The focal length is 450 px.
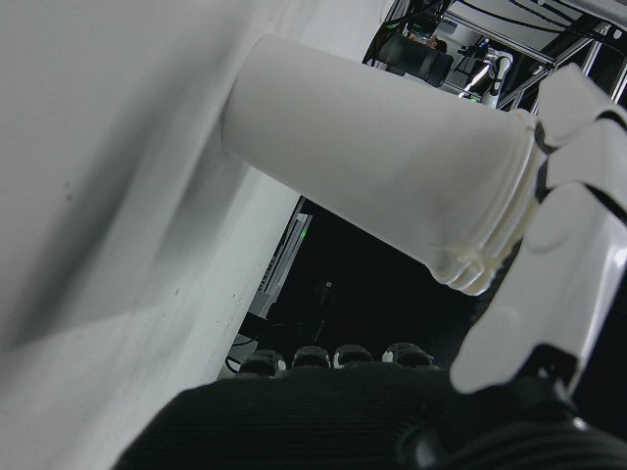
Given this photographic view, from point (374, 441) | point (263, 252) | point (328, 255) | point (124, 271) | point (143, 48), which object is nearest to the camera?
point (374, 441)

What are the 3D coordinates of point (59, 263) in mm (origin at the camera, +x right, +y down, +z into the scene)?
(-61, 6, 109)

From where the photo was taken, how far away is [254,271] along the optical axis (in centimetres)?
46.7

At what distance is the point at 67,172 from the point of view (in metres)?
0.096

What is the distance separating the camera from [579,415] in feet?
0.230

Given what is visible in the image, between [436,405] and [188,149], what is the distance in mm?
115

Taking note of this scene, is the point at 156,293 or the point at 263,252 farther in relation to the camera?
the point at 263,252

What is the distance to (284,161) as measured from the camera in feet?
0.581

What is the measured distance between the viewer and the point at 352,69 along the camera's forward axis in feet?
0.572

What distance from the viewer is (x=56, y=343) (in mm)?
125

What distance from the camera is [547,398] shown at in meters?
0.068

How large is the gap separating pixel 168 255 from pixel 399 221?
9.3cm

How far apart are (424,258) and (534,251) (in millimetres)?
97

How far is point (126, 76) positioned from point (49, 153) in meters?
0.026

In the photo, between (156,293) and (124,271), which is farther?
(156,293)

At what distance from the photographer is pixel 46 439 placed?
148 mm

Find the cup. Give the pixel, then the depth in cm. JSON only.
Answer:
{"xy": [373, 156], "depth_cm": 16.4}

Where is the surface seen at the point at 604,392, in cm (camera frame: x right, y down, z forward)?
(5.0, 2.7, 7.8)
